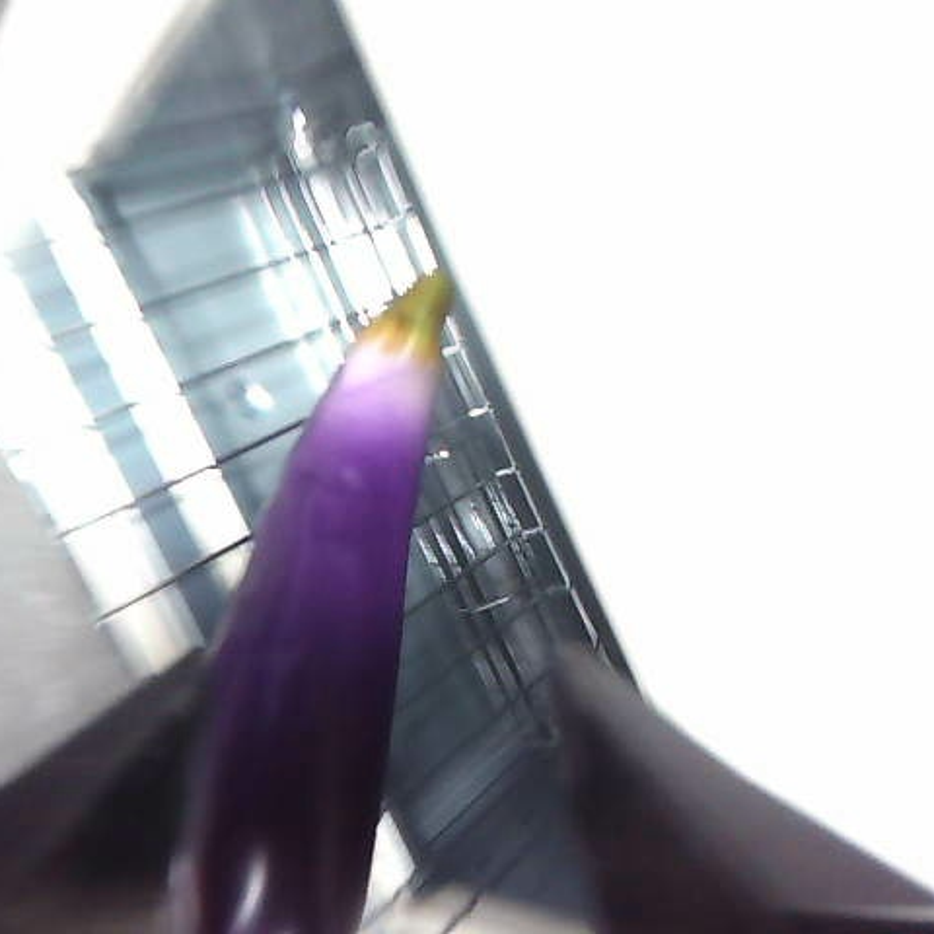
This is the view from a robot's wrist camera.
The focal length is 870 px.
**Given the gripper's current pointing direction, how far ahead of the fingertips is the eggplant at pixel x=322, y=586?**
Roughly 0.3 in.

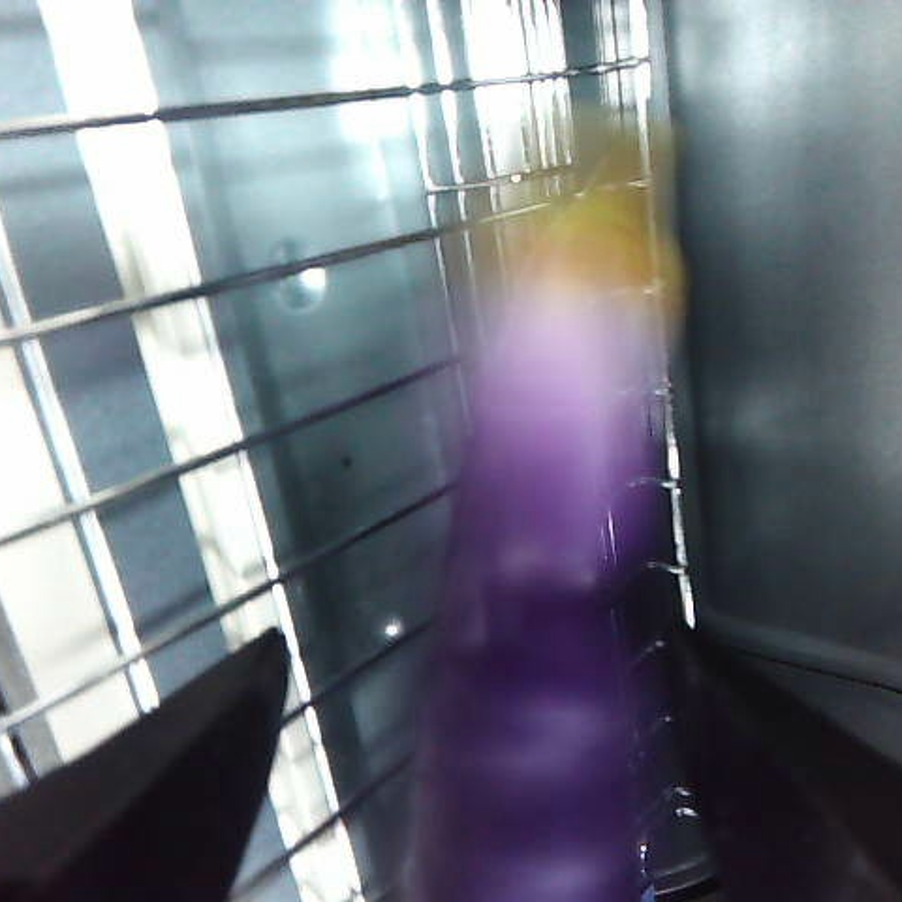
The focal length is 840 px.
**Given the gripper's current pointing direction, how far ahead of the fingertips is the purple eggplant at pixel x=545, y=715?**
Roughly 0.8 in.

